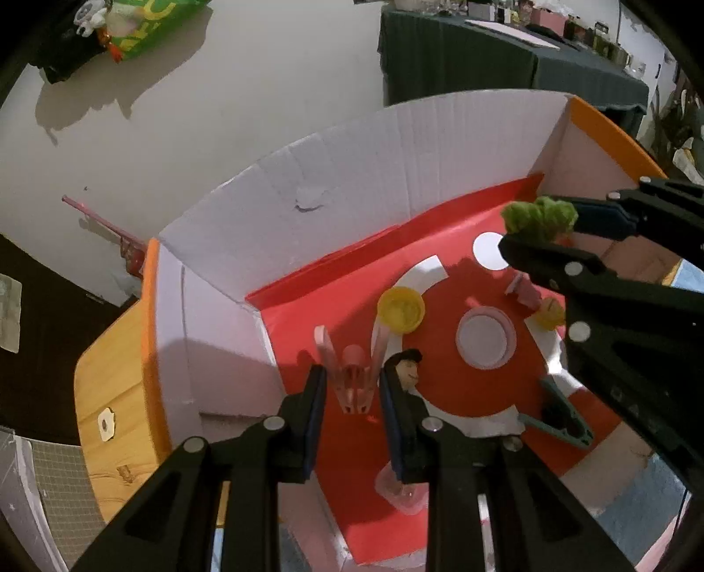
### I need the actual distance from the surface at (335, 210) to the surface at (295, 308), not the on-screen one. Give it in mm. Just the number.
78

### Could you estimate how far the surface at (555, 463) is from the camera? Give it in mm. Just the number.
112

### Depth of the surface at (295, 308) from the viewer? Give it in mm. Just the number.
191

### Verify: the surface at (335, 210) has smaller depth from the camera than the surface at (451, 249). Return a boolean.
True

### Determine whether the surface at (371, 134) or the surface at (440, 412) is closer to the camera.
surface at (371, 134)

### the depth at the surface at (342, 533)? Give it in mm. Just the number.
129

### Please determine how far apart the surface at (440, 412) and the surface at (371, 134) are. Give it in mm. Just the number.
158

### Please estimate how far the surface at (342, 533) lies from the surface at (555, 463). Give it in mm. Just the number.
146

